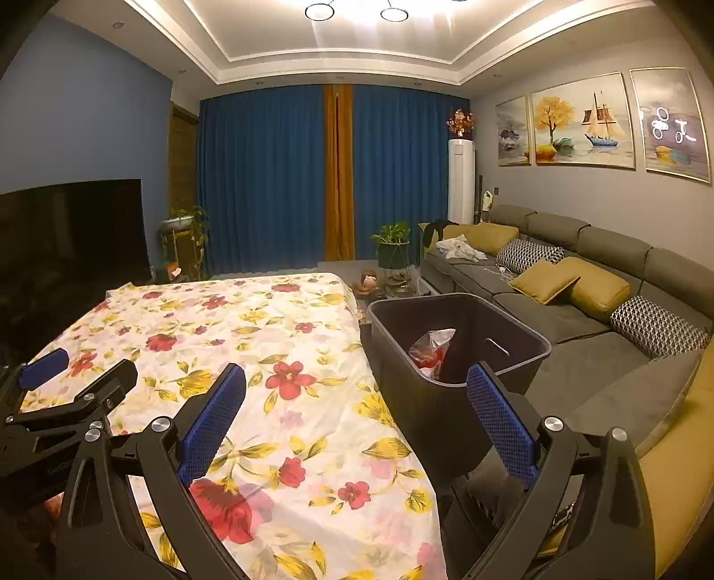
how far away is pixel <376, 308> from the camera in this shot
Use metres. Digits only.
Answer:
0.431
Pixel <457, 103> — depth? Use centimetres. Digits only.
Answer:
294.6
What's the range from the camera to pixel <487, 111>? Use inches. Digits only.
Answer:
104.4
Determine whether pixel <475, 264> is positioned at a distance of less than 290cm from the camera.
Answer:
yep
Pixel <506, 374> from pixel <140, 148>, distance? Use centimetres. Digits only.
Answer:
271.1
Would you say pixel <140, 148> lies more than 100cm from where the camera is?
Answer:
yep
